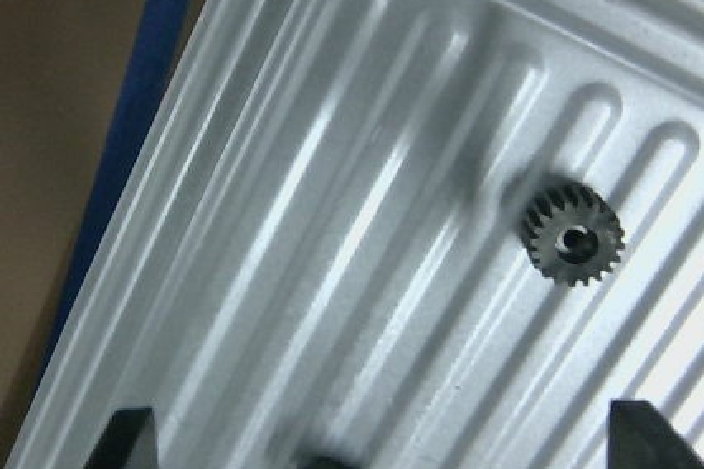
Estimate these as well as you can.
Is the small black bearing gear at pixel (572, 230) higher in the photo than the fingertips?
yes
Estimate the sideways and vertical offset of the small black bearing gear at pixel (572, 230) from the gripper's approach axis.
4.6 centimeters right / 3.7 centimeters up
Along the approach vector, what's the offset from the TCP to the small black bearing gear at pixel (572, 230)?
2.0 centimeters
